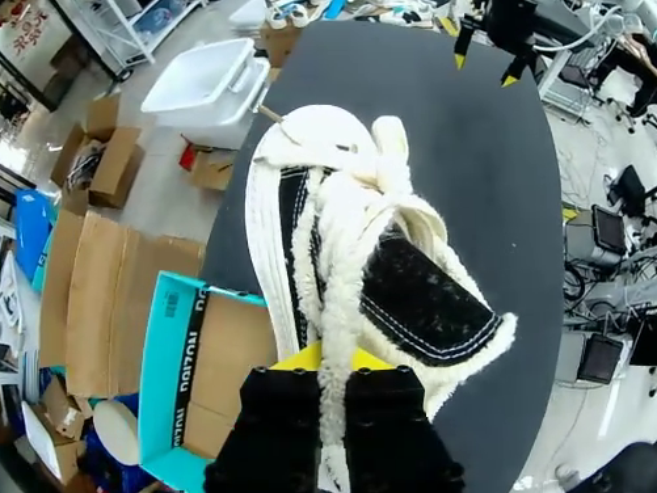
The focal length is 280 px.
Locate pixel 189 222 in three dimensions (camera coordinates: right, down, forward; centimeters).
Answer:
(-76.1, -13.1, 138.1)

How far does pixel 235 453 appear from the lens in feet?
0.176

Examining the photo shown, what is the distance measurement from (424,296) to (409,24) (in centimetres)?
127.4

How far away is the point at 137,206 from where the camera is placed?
146.6 centimetres

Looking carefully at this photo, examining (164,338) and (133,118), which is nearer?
(164,338)

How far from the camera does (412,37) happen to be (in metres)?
0.585

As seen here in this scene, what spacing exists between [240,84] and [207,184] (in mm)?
452

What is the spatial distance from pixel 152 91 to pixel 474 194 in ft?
3.589

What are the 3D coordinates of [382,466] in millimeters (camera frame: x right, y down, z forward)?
(12, 53, 50)

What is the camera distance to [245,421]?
0.066 meters

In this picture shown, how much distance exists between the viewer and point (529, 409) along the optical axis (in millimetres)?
342

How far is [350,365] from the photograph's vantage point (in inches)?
3.56

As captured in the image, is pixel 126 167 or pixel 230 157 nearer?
pixel 230 157

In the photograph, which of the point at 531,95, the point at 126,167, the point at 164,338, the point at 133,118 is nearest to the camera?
the point at 164,338

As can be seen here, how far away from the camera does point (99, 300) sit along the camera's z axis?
1.598 feet

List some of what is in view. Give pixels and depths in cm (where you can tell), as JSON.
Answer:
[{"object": "shoebox", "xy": [196, 367], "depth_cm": 43.3}, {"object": "shoe", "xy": [358, 236]}]

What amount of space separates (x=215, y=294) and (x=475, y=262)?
0.457m

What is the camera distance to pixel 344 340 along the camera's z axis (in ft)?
0.309
